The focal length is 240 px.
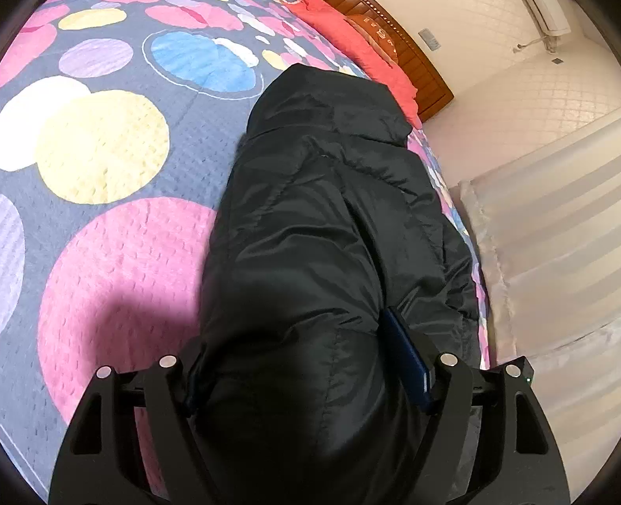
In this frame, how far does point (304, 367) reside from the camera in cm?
8.2

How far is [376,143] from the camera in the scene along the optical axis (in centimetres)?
15.3

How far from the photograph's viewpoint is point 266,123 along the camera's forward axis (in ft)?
0.472

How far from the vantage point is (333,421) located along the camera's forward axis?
2.89 inches

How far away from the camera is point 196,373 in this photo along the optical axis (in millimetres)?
71

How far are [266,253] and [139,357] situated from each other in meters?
0.084

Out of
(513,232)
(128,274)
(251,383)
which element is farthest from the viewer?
(513,232)

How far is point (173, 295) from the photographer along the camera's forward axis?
11.6 cm

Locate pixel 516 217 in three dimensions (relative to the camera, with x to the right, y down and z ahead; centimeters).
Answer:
(80.1, -13.5, 68.1)

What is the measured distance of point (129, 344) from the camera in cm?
8.8

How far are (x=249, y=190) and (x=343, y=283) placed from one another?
66 millimetres

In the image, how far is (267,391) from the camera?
7.7cm

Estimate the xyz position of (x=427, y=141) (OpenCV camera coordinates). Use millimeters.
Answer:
(713, -678, 1245)

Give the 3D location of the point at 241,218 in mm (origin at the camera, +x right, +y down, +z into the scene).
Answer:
(-33, -16, 112)

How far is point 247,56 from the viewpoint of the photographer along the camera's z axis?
10.20 inches

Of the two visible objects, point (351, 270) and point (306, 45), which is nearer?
point (351, 270)

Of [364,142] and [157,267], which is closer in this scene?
[157,267]

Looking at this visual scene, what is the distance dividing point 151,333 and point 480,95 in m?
1.916

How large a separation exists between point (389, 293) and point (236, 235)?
0.081 metres

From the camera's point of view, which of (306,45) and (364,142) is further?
(306,45)

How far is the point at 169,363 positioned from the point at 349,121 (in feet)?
0.565

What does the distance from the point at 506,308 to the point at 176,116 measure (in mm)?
959

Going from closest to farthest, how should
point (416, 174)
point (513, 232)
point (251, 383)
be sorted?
point (251, 383)
point (416, 174)
point (513, 232)
